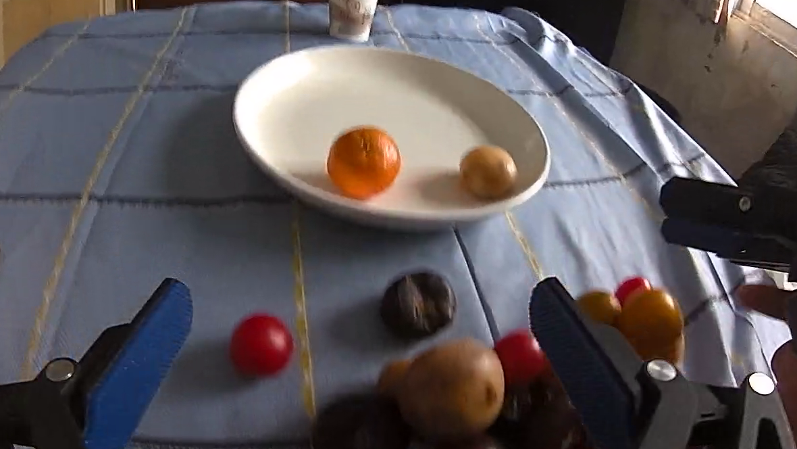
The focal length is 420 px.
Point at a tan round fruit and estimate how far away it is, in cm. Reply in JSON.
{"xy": [488, 171], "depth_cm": 28.3}
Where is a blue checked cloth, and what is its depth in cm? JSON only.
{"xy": [130, 142], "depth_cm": 31.5}
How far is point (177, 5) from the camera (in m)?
1.17
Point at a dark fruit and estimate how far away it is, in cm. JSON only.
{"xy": [419, 303], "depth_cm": 20.9}
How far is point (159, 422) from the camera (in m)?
0.15
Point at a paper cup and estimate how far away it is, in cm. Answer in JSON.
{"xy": [354, 3], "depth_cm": 49.8}
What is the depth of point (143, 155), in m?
0.30
